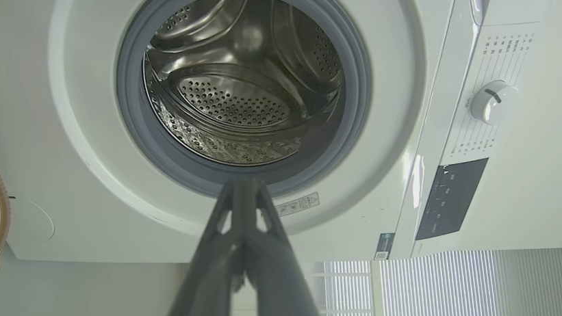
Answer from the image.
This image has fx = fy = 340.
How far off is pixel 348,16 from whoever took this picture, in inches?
16.3 in from the camera.
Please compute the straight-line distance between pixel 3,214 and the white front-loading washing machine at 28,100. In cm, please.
16.5 cm
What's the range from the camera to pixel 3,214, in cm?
Depth: 44.0 cm.
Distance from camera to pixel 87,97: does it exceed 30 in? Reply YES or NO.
NO.
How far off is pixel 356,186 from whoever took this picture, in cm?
It's 54.5 cm away.
